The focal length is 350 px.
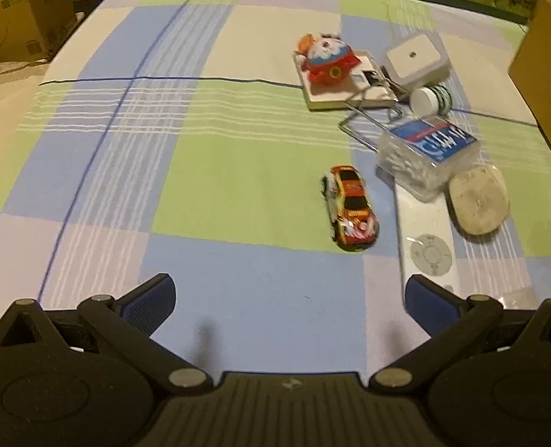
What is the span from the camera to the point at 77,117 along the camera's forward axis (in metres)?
0.291

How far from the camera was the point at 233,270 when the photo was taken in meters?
0.225

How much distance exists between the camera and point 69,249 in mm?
223

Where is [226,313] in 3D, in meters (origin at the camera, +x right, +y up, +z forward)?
(-0.030, -0.055, 0.210)

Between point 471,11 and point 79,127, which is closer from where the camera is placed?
point 79,127

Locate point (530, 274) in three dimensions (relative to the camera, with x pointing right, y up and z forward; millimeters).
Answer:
(203, -47, 227)

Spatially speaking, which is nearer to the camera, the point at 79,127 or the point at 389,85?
the point at 79,127

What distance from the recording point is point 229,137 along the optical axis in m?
0.285

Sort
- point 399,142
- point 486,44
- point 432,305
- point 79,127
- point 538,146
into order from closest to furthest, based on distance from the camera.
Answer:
point 432,305
point 399,142
point 79,127
point 538,146
point 486,44

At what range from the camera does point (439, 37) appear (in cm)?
39.8

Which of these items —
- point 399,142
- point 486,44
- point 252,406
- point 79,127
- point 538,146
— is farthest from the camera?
point 486,44

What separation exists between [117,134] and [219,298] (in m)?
0.175

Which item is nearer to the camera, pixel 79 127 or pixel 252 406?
pixel 252 406

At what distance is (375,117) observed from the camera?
0.308 meters

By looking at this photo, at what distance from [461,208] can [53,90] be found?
16.26 inches

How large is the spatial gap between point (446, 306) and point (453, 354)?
0.128 feet

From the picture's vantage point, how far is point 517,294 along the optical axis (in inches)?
8.48

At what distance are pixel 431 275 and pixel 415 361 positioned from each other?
0.161 metres

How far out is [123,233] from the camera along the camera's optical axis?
23.3 centimetres

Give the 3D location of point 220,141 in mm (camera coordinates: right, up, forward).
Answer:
(-46, 67, 281)

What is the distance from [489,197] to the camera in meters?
0.224

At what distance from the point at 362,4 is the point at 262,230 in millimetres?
396

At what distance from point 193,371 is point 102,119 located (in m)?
0.296
